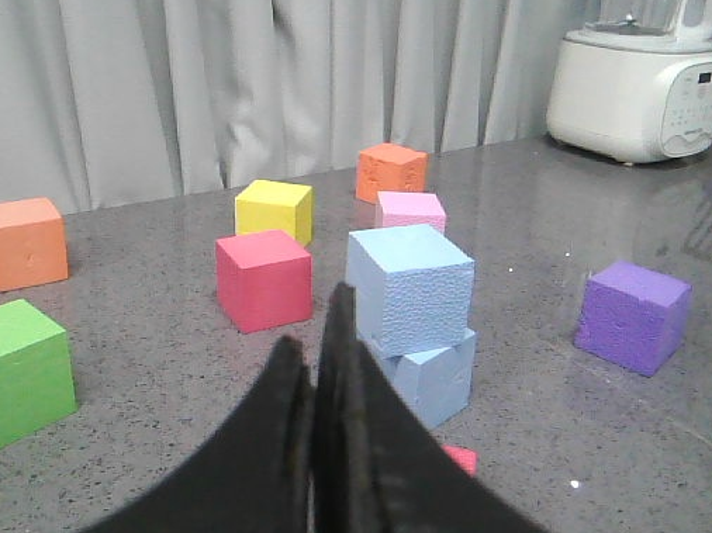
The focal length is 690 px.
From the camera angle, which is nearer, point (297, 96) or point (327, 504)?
point (327, 504)

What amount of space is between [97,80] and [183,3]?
0.12m

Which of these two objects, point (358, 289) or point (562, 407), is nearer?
point (358, 289)

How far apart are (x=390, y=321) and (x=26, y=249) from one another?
355 millimetres

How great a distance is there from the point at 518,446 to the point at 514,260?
0.29 m

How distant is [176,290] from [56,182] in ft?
0.80

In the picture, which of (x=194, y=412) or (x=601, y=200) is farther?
(x=601, y=200)

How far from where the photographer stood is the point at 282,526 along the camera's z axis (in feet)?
0.22

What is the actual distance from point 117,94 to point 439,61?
1.558 feet

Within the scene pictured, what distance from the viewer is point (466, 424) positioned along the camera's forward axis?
0.47 m

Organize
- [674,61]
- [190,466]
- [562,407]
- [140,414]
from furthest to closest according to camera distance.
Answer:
[674,61]
[562,407]
[140,414]
[190,466]

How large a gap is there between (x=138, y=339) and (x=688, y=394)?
1.353 ft

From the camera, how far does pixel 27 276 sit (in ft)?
1.97

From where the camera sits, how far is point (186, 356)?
1.714 ft

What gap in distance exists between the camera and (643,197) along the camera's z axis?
0.91 metres

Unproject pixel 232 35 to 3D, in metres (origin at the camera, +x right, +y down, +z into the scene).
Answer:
(-0.146, -0.273, 0.802)

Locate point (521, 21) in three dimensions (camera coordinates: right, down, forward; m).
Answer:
(0.248, -0.369, 1.038)

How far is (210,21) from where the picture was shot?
78.5 cm

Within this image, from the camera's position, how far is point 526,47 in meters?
1.08

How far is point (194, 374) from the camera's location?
503mm

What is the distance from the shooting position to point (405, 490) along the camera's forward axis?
74mm

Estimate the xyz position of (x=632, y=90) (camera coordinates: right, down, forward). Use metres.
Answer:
(0.385, -0.246, 0.974)

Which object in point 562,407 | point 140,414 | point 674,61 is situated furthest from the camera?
point 674,61
